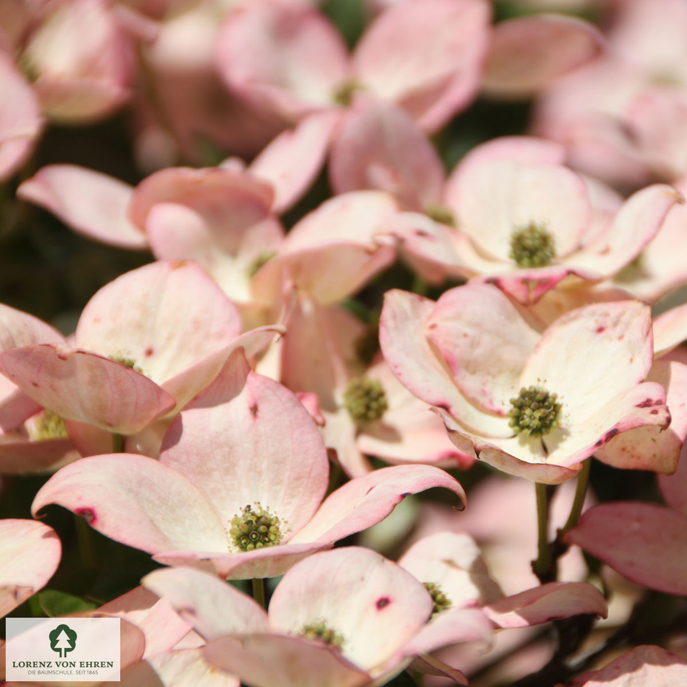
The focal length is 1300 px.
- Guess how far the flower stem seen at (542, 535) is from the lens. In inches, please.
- About 10.3 in
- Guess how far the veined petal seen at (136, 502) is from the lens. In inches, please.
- About 9.2 in
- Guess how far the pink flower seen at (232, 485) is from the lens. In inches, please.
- About 10.0 in
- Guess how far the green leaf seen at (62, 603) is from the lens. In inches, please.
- About 9.7 in
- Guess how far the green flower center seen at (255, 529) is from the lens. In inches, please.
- About 9.8 in
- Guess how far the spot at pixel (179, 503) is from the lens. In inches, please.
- About 9.6 in
